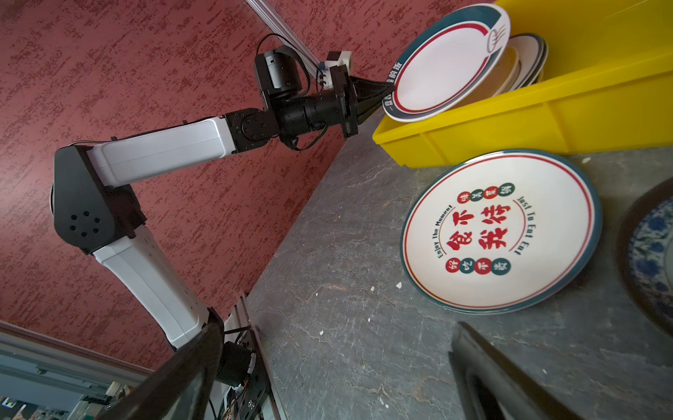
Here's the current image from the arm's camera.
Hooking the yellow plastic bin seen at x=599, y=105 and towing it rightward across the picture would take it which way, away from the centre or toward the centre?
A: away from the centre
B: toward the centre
A: away from the centre
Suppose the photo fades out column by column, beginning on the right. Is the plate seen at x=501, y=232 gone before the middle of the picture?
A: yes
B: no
A: yes
